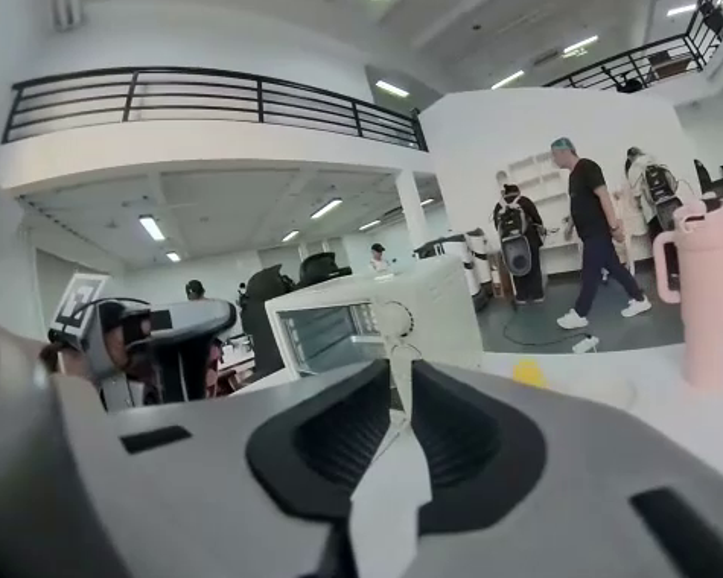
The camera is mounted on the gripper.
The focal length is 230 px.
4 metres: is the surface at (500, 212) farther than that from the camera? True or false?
False
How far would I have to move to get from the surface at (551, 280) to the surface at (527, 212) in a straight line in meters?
Around 1.44 metres
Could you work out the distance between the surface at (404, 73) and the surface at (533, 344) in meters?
Around 5.48 metres
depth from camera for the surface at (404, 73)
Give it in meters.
Around 3.49 metres
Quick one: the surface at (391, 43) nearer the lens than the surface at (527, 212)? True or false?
False
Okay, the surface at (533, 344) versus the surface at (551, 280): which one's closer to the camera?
The surface at (533, 344)
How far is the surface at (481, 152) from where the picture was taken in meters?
Around 2.91 metres
